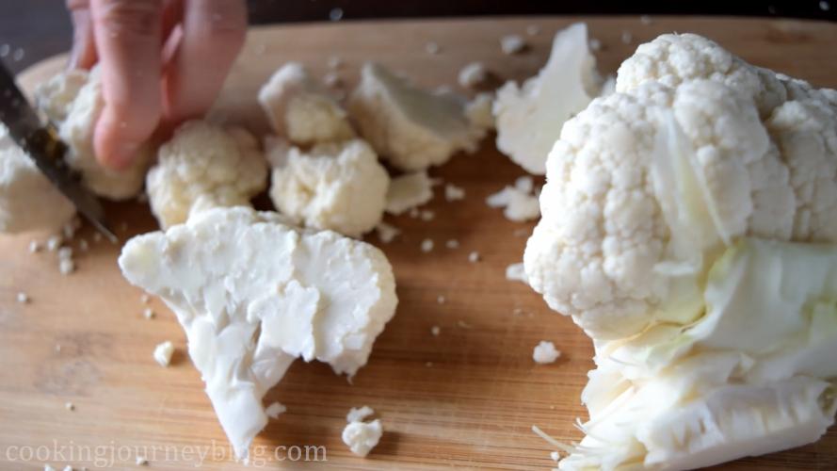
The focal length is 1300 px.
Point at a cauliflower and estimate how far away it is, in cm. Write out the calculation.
Location: (716, 176)
Endpoints: (533, 286), (832, 91)
Size in the image = sqrt((832 - 533)**2 + (286 - 91)**2) = 357 px
Physical size ~ 9.7 cm
Distance from the camera = focal length * physical size / size in the image = 1300 * 9.7 / 357 = 35.3 cm
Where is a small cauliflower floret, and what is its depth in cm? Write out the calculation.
Location: (262, 302)
Endpoints: (122, 272), (382, 325)
Size in the image = sqrt((382 - 122)**2 + (325 - 272)**2) = 265 px
Physical size ~ 8.2 cm
Distance from the camera = focal length * physical size / size in the image = 1300 * 8.2 / 265 = 40.2 cm
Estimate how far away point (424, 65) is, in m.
0.487
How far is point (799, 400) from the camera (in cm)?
35.7
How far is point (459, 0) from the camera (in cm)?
53.3
